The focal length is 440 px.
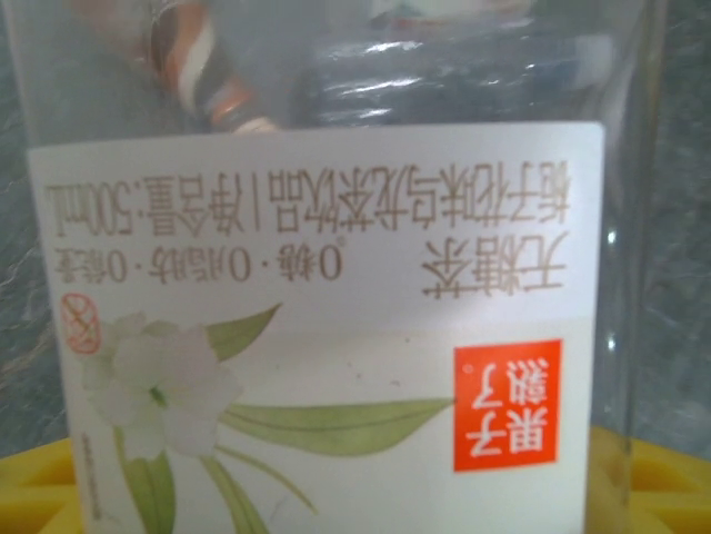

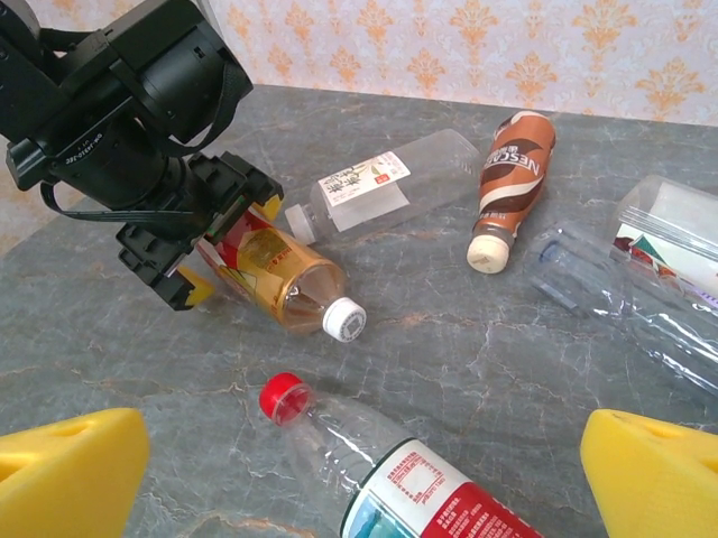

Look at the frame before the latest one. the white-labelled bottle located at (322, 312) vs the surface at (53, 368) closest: The white-labelled bottle located at (322, 312)
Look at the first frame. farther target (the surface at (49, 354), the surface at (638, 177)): The surface at (638, 177)
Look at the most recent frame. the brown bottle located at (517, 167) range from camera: 37.6 centimetres
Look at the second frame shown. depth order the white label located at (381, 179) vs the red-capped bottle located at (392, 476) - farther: The white label
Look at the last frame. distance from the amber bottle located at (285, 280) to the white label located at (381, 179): 14.4 centimetres
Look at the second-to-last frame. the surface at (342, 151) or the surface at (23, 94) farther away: The surface at (23, 94)
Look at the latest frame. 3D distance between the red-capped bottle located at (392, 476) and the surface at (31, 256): 56.1 centimetres
